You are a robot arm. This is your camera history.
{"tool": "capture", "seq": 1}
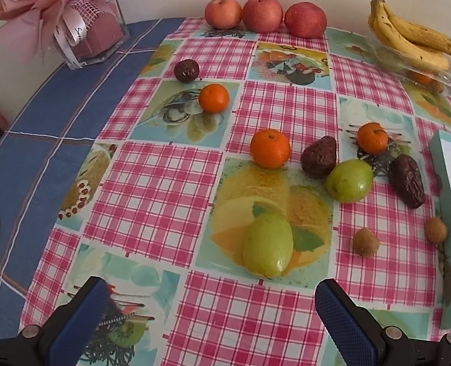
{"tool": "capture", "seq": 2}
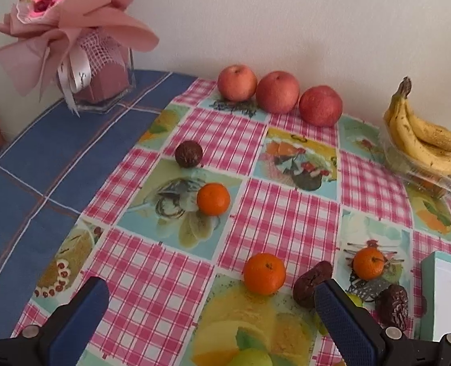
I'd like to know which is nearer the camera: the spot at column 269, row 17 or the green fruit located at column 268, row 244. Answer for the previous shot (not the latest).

green fruit located at column 268, row 244

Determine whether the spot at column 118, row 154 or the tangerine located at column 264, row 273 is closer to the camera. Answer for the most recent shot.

tangerine located at column 264, row 273

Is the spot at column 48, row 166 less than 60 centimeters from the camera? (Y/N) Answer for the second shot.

Y

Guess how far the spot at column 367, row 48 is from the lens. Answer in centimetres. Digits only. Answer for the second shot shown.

35.1

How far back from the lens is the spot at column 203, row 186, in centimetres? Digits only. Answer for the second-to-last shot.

23.8

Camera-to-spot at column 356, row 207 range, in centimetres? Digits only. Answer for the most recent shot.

28.7

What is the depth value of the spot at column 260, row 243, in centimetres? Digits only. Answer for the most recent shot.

25.1

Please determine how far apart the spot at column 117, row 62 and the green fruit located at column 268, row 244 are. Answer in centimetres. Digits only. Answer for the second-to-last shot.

41.3

